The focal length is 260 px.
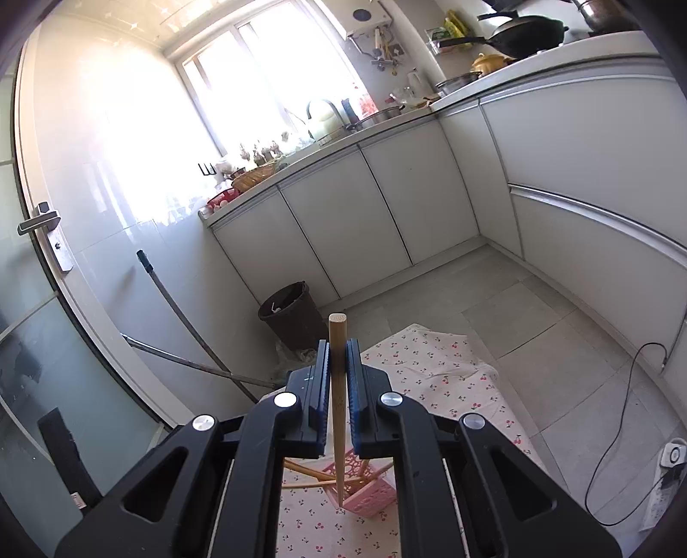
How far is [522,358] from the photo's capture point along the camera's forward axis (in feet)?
2.123

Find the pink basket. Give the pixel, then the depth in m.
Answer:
(365, 489), 0.259 m

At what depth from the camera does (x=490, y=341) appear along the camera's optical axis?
77.4 cm

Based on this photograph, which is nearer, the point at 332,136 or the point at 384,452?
the point at 384,452

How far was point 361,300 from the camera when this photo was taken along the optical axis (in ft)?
4.513

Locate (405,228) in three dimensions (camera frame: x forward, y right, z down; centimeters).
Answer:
(120.7, 31.3, -26.3)

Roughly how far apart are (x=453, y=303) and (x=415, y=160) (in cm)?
65.5

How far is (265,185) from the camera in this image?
43.25 inches

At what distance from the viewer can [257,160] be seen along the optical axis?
1.548 meters

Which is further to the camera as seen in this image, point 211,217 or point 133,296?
point 211,217

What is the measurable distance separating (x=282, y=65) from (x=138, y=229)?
1.501m

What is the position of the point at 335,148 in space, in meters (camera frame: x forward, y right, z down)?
(1.040, -0.016, -0.583)

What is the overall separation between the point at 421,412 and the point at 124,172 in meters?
1.134

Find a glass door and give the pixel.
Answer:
(39, 301)

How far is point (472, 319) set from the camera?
907 millimetres

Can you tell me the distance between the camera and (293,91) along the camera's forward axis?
143.1cm

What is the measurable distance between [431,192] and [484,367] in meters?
0.902

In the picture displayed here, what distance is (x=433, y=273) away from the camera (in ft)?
4.295

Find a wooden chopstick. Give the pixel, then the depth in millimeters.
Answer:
(338,408), 118 millimeters

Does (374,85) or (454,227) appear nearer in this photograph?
(454,227)
